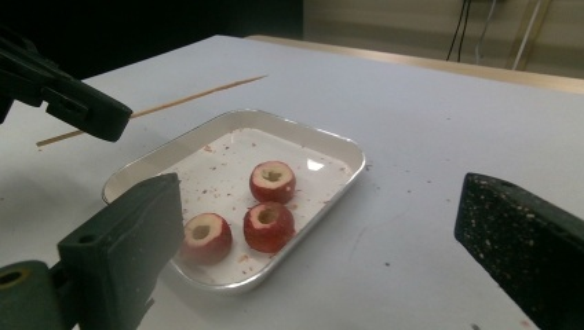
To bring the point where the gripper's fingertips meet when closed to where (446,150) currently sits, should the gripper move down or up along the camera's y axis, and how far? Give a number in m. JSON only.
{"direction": "up", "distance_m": 0.020}

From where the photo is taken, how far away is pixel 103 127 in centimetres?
17.7

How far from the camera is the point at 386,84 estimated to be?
1.148ft

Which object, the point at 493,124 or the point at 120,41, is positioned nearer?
the point at 493,124

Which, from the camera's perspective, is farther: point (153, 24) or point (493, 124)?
point (153, 24)

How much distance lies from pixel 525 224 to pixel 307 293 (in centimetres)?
11.1

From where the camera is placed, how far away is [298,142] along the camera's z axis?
25.9 cm

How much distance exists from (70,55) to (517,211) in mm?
1124

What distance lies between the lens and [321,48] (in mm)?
551

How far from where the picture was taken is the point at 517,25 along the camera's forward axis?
112.6 centimetres

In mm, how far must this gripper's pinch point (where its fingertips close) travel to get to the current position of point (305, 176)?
111

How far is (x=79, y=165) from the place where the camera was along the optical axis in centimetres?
26.6

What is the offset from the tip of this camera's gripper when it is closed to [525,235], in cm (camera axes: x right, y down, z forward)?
(4.2, 0.7, -4.8)

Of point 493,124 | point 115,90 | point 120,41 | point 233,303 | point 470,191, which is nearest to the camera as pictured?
point 470,191

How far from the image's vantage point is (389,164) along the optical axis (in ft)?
0.760

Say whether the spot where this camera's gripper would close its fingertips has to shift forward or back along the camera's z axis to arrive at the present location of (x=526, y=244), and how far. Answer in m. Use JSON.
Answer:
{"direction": "back", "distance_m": 0.048}

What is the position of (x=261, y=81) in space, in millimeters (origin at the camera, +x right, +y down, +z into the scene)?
(-39, -110, 390)

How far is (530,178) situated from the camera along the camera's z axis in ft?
0.674

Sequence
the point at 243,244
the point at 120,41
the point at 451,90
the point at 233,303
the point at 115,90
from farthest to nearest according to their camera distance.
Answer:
the point at 120,41 → the point at 115,90 → the point at 451,90 → the point at 243,244 → the point at 233,303

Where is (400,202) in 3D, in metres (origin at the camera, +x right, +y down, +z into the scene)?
(0.072, 0.025, 0.198)

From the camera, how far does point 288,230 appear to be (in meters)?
0.167

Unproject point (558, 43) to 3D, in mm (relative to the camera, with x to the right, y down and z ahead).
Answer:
(972, -445, 1080)

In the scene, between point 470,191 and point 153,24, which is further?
point 153,24

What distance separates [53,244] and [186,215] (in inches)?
3.46

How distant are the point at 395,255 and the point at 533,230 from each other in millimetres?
110

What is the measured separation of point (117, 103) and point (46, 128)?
225mm

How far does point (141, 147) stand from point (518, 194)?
0.292 m
